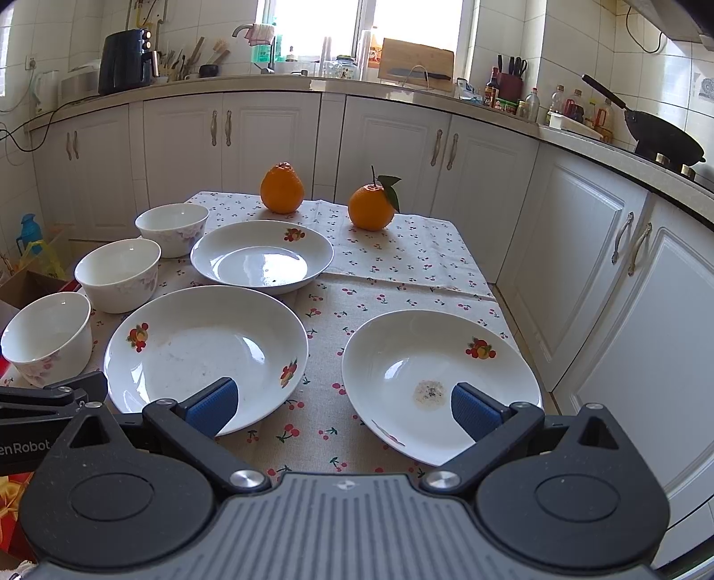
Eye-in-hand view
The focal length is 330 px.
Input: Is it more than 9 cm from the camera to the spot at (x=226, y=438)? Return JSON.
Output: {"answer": true}
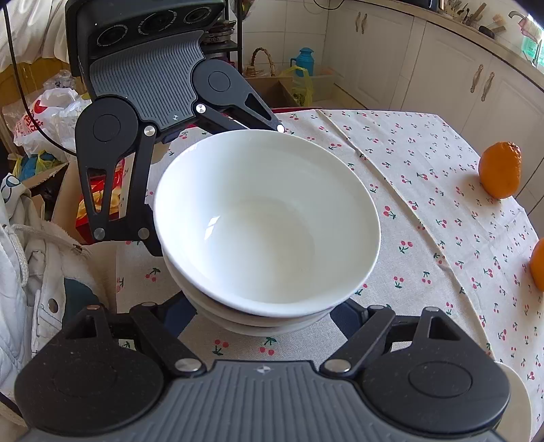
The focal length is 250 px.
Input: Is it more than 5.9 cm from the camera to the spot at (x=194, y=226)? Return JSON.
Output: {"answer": true}
